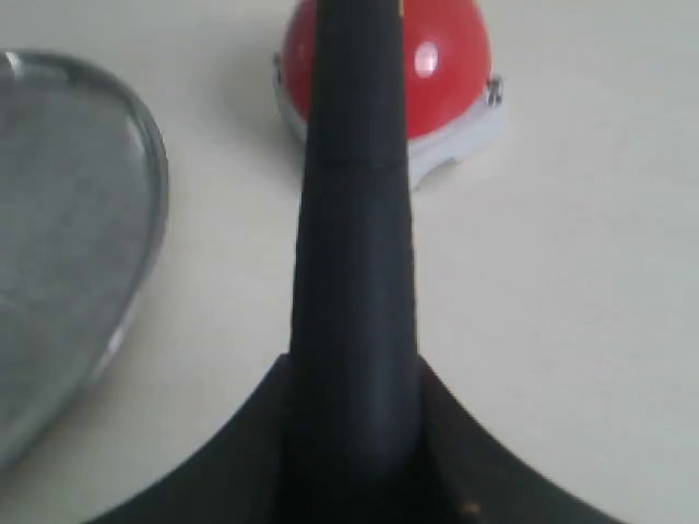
Given the red dome seen at (448, 56) and the handle seen at (355, 218), return the one farther from the camera. Reply in plain English. Of the pair the red dome seen at (448, 56) and the handle seen at (355, 218), the one farther out is the red dome.
Given the surface at (293, 457) and the surface at (188, 206), return the one farther from the camera. Reply in plain English. Of the pair the surface at (293, 457) and the surface at (188, 206), the one farther out is the surface at (188, 206).
Given the surface at (480, 22) and the surface at (516, 451), return the one farther from the camera. Reply in plain English. Of the pair the surface at (480, 22) and the surface at (516, 451), the one farther out is the surface at (480, 22).
In three-dimensional space, how far apart are the surface at (293, 457) and the handle seen at (355, 218)? Reply in plain English. The Euclidean distance from the surface at (293, 457) to the handle seen at (355, 218) measures 3.6 cm.
What's the distance between the surface at (480, 22) and the surface at (516, 451)? Reply in plain English. The distance separating the surface at (480, 22) and the surface at (516, 451) is roughly 17.3 cm.
Depth estimate for the surface at (623, 207), please. Reply in plain English. From the lens, the surface at (623, 207) is about 23.7 cm away.
Could you estimate how far the surface at (191, 302) is from the camera? Reply in plain English. Looking through the camera, the surface at (191, 302) is about 24.4 cm away.
Is the separation between the surface at (493, 189) and the camera under 50 cm? yes
